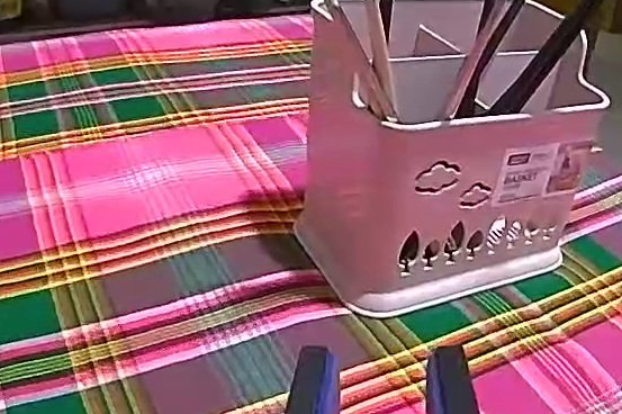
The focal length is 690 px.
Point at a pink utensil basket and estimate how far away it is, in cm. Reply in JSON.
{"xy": [418, 210], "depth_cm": 33.8}
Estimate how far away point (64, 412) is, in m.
0.271
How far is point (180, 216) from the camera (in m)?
0.402
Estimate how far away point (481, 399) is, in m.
0.317
